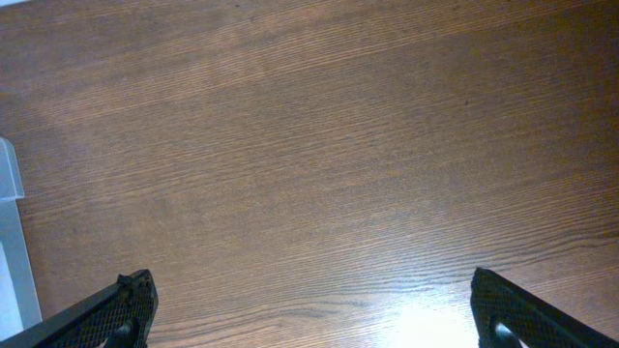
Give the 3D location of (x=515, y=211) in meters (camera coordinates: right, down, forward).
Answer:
(0.234, 0.043, 0.348)

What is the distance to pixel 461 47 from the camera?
35.8 cm

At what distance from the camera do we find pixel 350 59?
356mm

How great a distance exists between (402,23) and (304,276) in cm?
30.8

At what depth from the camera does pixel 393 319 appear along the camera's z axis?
1.120 feet

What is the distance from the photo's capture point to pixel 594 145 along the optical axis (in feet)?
1.156

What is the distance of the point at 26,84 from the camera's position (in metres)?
0.352

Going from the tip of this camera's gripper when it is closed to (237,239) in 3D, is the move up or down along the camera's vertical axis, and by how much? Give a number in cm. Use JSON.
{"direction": "down", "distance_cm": 3.8}

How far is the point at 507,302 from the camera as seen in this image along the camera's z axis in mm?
75

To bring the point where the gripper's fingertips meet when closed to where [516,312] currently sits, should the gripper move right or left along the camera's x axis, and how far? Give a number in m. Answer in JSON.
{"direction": "right", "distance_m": 0.048}

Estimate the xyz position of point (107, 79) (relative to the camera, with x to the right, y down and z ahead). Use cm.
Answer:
(-22.6, -10.6, 35.3)

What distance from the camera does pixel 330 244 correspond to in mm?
345

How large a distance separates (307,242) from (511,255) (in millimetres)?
227

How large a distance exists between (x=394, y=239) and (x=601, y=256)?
0.761ft

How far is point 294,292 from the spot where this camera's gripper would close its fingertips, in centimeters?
26.6

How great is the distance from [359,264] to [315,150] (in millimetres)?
135

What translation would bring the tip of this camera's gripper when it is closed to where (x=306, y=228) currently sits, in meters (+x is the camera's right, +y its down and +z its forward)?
(0.000, 0.027, 0.251)

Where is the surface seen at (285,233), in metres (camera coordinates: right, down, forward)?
(-0.023, 0.067, 0.346)

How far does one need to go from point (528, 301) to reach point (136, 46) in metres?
0.413

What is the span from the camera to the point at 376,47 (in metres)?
0.357

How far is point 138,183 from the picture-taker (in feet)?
1.140

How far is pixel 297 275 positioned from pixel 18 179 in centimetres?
32.7
